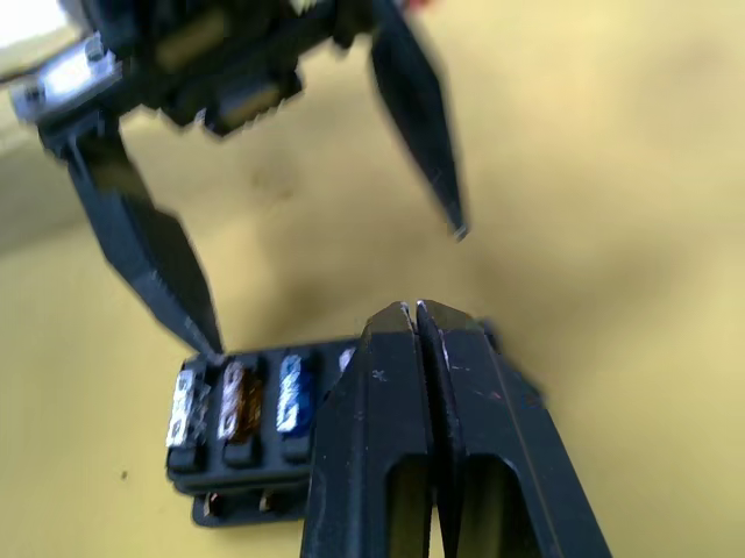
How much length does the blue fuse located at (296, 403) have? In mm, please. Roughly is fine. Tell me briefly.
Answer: About 22 mm, I think.
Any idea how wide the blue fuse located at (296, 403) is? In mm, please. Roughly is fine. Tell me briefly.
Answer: Best guess: 10 mm.
